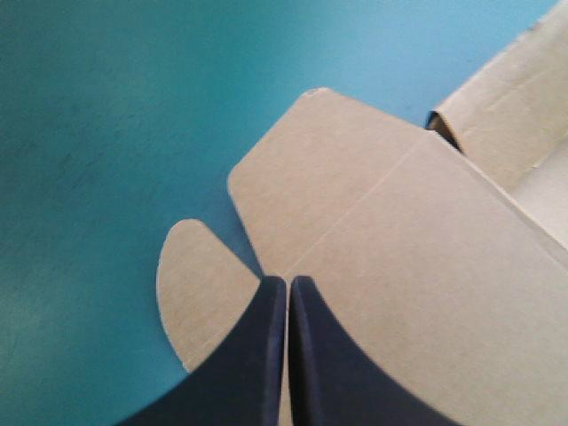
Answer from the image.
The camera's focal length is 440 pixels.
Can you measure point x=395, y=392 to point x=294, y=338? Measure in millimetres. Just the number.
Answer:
31
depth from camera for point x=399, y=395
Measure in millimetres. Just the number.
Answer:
68
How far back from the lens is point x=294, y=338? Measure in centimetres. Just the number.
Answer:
9.6
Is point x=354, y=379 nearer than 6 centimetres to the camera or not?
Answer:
No
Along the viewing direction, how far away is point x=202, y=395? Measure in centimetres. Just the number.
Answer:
6.6
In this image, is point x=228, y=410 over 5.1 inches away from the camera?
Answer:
No
